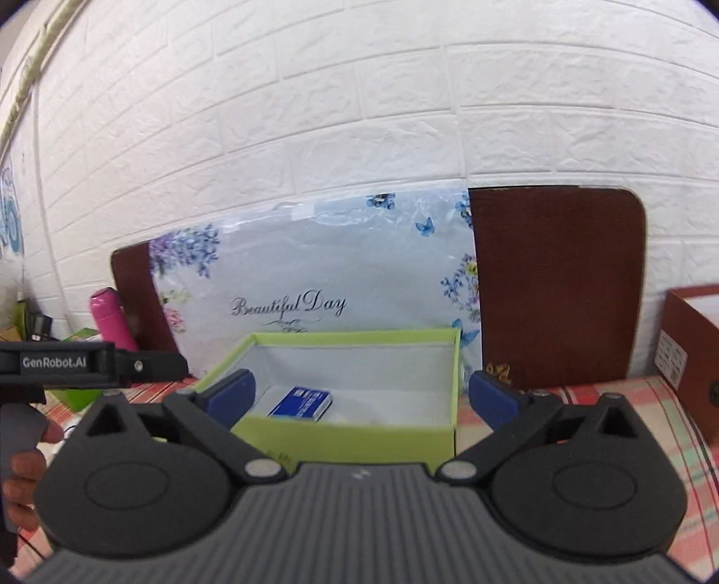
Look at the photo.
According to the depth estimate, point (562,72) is twenty-six centimetres from the camera.
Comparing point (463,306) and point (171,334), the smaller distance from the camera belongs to point (463,306).
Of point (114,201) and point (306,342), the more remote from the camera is point (114,201).
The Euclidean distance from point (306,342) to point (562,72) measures forty-six centimetres.
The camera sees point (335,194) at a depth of thirty-nine centimetres.
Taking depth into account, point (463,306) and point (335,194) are twenty centimetres apart.
